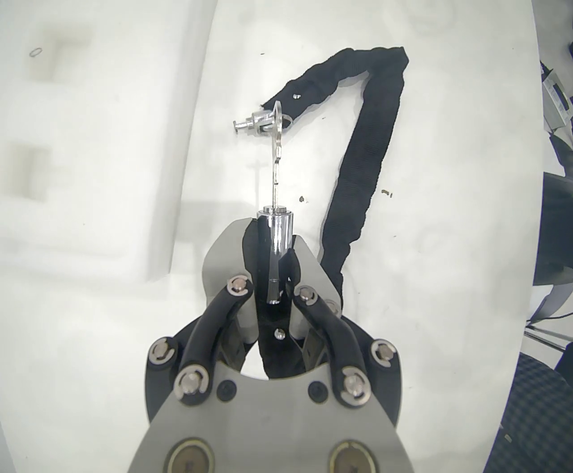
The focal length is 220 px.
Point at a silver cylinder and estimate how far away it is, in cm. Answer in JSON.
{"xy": [277, 219], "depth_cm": 10.4}
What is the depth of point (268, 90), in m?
0.186
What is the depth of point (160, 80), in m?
0.143
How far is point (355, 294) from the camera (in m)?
0.206
